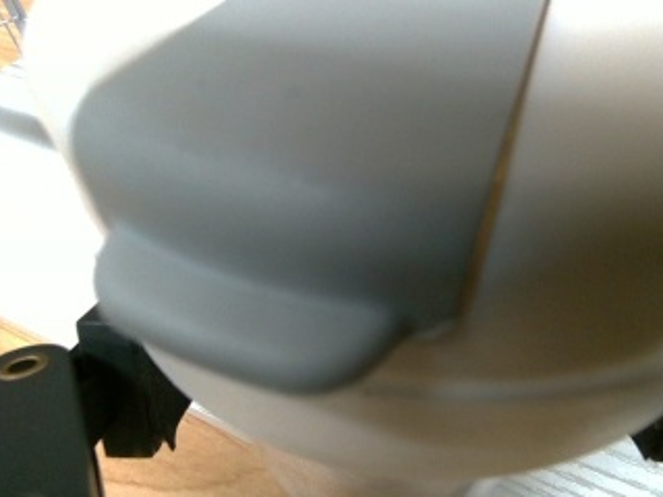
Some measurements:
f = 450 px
closer one? the point at (67, 189) / the point at (110, 406)
The point at (110, 406)
closer one? the point at (98, 353) / the point at (42, 127)
The point at (98, 353)
closer one? the point at (191, 431) / the point at (44, 272)
The point at (191, 431)
Where along the depth axis is the point at (7, 264), counting from the camera? I need it in cm.
17.9 centimeters
